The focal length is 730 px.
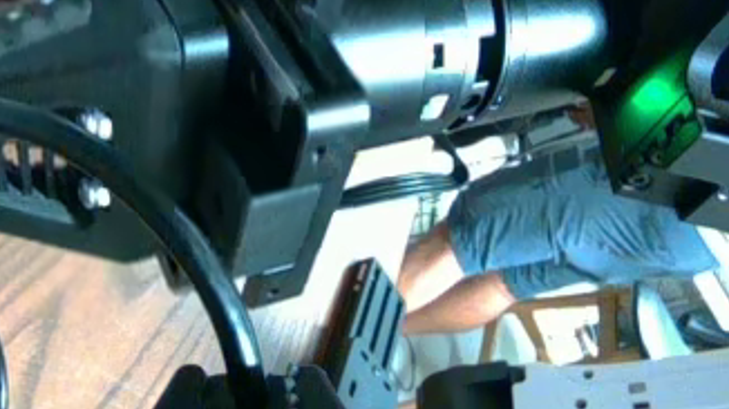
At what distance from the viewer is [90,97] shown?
12.0cm

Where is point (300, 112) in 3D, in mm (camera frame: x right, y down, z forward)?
(-11, -15, 120)

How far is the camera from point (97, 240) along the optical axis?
14.9cm

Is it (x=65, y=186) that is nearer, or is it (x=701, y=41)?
(x=65, y=186)

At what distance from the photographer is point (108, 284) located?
42.5 centimetres

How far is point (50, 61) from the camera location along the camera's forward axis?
115 mm

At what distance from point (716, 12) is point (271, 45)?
11.0 cm

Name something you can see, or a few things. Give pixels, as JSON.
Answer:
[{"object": "single black strand", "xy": [229, 311]}]

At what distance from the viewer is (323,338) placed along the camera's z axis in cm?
60.5

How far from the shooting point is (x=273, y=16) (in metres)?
0.131

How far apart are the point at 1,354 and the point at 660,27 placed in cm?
31.9

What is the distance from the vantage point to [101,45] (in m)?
0.116

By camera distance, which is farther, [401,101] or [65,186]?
[401,101]

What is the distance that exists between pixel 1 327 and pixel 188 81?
0.292 meters

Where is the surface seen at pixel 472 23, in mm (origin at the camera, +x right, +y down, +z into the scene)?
(24, -42, 171)

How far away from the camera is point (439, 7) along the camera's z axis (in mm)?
166

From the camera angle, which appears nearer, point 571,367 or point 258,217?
point 258,217
